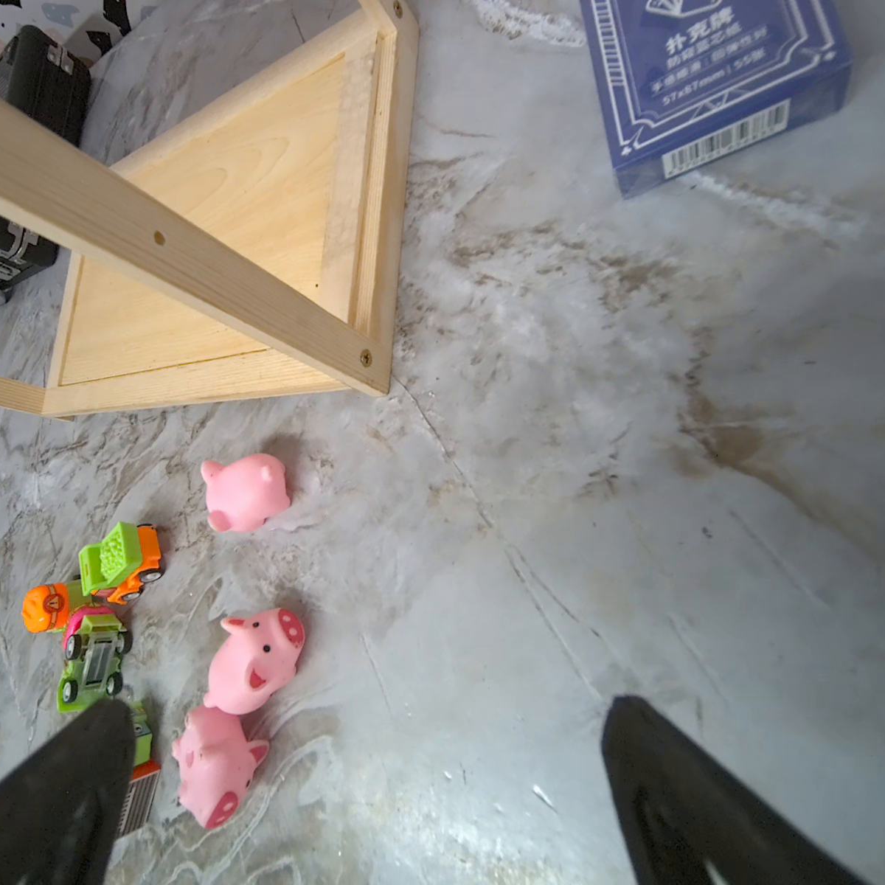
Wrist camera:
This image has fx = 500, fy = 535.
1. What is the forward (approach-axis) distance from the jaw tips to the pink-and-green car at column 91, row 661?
13.5 cm
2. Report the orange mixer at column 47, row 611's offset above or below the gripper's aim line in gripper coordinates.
down by 12.8 cm
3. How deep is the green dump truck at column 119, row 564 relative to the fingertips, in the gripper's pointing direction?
15.0 cm
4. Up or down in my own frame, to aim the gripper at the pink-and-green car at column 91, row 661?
down
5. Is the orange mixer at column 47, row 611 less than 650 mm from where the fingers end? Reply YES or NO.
YES
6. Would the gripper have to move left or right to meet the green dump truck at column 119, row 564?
left
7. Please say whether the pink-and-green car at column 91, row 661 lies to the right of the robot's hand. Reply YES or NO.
NO
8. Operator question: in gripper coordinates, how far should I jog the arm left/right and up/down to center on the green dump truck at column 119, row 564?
left by 13.9 cm, then down by 9.0 cm
